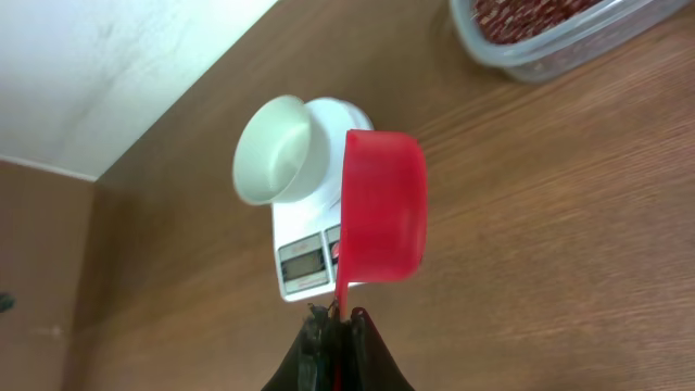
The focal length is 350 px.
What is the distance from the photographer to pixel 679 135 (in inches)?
9.25

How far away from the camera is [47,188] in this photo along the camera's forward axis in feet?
2.98

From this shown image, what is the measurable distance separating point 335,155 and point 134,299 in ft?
1.79

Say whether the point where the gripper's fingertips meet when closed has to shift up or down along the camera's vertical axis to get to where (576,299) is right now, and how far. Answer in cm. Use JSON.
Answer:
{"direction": "down", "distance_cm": 3.9}

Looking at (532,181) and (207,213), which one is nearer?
(532,181)

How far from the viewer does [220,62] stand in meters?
0.70

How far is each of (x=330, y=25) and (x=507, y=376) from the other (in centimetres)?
47.3

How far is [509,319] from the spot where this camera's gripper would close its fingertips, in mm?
225

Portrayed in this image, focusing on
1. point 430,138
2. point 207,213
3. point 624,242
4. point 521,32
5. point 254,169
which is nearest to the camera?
point 624,242

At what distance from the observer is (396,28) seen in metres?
0.42

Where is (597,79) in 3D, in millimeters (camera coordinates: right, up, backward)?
(199, 90, -274)

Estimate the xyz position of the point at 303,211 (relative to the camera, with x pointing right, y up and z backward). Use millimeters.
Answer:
(-45, -18, -388)

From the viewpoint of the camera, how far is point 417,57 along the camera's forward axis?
0.39m

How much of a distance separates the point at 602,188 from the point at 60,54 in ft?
2.82

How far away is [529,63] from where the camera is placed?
0.812 ft

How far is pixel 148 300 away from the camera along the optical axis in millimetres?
630

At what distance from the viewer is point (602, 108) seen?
0.27m

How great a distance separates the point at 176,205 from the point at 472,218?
0.55m

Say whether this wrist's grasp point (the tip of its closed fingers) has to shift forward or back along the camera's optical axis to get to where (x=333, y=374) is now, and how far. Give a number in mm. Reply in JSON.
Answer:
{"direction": "back", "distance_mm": 20}

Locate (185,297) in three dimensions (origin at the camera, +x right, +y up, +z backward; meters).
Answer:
(-0.253, -0.162, -0.557)

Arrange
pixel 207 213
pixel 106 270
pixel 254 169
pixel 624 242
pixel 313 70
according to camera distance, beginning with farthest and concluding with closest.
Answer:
pixel 106 270 → pixel 207 213 → pixel 313 70 → pixel 254 169 → pixel 624 242

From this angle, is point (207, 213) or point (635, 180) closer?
point (635, 180)

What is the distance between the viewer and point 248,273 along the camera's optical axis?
1.566 ft

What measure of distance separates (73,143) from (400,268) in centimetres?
104.1

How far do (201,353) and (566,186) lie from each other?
49.4cm

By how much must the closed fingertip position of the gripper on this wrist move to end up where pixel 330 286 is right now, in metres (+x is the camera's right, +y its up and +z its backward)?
(-0.014, -0.059, -0.270)

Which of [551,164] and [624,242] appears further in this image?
[551,164]
